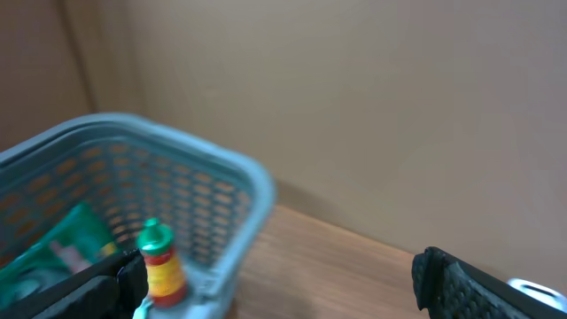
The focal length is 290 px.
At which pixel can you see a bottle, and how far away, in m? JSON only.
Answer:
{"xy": [160, 267], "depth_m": 0.383}

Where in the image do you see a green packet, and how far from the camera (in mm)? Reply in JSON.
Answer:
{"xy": [72, 244], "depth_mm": 397}

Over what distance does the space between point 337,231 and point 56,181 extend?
1.705ft

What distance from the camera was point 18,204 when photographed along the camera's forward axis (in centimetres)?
33.6

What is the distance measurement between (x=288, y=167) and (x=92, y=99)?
41.0 centimetres

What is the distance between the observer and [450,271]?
0.08 m

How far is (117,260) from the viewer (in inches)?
3.19

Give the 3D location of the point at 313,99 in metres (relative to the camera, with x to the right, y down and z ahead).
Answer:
(0.050, -0.105, 0.500)

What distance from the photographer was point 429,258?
0.300 ft

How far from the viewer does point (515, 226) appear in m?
0.51

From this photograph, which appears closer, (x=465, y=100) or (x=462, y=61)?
(x=462, y=61)

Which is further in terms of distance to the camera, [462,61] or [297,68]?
[297,68]

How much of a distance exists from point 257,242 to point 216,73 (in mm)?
347

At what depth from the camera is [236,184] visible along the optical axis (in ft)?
1.21

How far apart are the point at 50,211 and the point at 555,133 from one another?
0.70 metres

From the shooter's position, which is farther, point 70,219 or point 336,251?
point 336,251

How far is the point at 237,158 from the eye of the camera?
368 mm

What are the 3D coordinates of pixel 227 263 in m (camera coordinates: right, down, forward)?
(-0.051, 0.093, 0.257)

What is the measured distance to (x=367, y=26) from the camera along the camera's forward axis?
1.328 ft
